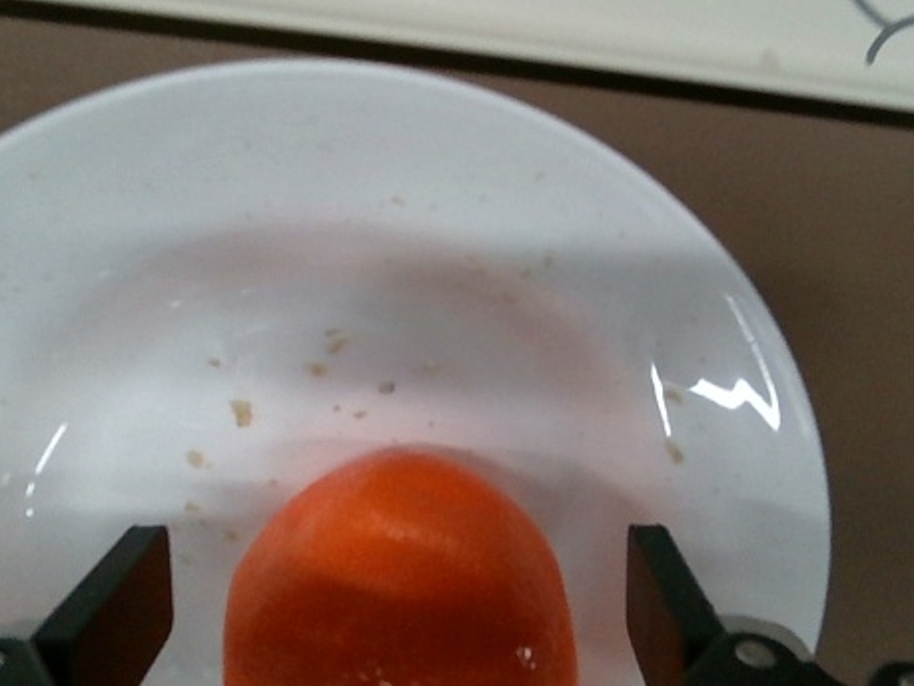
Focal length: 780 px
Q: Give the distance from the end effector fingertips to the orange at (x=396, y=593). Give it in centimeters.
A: around 2.2 centimeters
